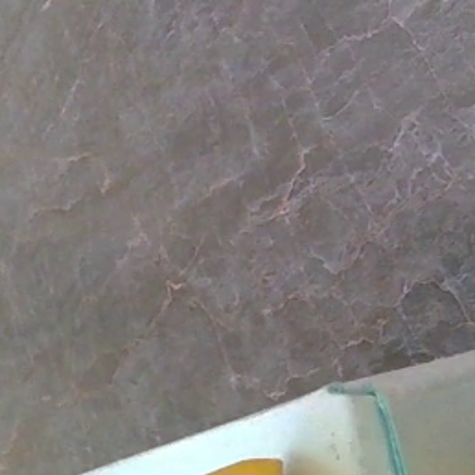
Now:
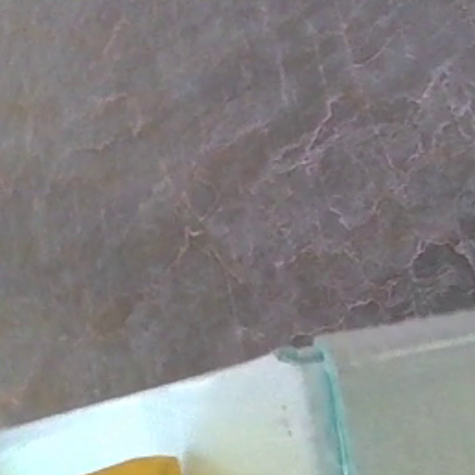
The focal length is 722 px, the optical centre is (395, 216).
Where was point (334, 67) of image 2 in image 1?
[303, 120]
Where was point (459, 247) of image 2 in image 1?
[444, 284]
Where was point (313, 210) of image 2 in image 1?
[297, 258]
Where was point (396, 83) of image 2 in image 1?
[367, 134]
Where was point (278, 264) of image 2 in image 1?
[266, 311]
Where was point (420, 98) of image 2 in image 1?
[392, 147]
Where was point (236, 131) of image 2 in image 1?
[210, 185]
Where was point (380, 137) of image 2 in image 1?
[356, 185]
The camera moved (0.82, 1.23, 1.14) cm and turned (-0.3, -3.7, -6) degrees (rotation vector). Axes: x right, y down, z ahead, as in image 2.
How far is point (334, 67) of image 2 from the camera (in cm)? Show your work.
Same point in image 1: (303, 120)
Lens distortion: small
Corrected for the turn = (303, 120) rotated by (0.3, 3.7, 6) degrees = (361, 110)
Disparity in y = 110 - 67 = 43 px
Pixels from centre = 110 - 216 = -106 px
Depth = (focal length · move down - pixels from centre · move ahead) / disparity = (722 · 1.23 - (-106) · 1.14) / 43 = (888.06 - (-120.84)) / 43 = 1008.9 / 43 = 23.5 cm
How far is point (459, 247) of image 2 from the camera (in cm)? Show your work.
Same point in image 1: (444, 284)
Lens distortion: small
Corrected for the turn = (444, 284) rotated by (0.3, 3.7, 6) degrees = (484, 288)
Disparity in y = 288 - 247 = 41 px
Pixels from centre = 288 - 216 = 72 px
Depth = (focal length · move down - pixels from centre · move ahead) / disparity = (722 · 1.23 - 72 · 1.14) / 41 = (888.06 - 82.08) / 41 = 805.98 / 41 = 19.7 cm
